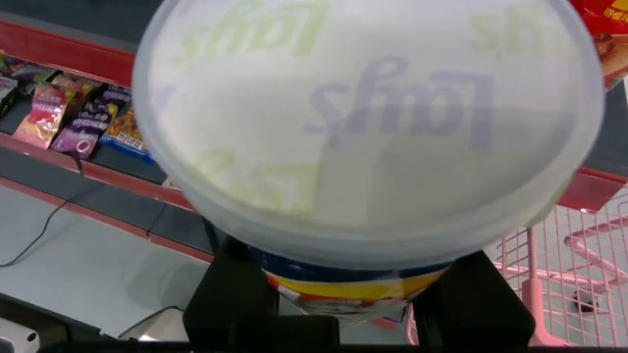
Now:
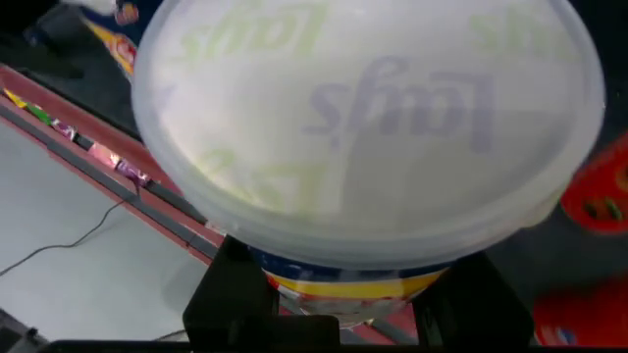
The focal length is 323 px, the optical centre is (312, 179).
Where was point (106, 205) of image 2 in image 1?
[46, 211]
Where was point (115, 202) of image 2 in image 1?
[55, 206]
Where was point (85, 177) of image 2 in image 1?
[16, 186]
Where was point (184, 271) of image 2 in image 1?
[150, 263]
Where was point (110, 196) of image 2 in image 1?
[46, 200]
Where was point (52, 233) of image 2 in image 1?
out of view
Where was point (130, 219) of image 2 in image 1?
[78, 220]
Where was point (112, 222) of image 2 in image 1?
[57, 228]
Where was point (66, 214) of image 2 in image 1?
out of view
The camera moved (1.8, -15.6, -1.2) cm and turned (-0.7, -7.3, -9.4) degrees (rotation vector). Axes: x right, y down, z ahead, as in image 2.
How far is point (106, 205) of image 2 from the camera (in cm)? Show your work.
In image 1: (46, 211)
Lens distortion: small
With the camera's turn undone = (46, 211) rotated by (0.7, 7.3, 9.4) degrees = (108, 168)
Shift in y = 168 - 205 = -37 px
Pixels from centre = 168 - 179 = -11 px
Depth = (focal length × move down - pixels from centre × move ahead) / shift = (323 × (-15.6) - (-11) × (-1.2)) / (-37) = (-5038.8 - 13.2) / (-37) = -5052 / (-37) = 136.5 cm
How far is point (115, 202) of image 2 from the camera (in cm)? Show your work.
In image 1: (55, 206)
Lens distortion: small
With the camera's turn undone = (55, 206) rotated by (0.7, 7.3, 9.4) degrees = (116, 164)
Shift in y = 164 - 202 = -38 px
Pixels from centre = 164 - 179 = -15 px
Depth = (focal length × move down - pixels from centre × move ahead) / shift = (323 × (-15.6) - (-15) × (-1.2)) / (-38) = (-5038.8 - 18) / (-38) = -5056.8 / (-38) = 133.1 cm
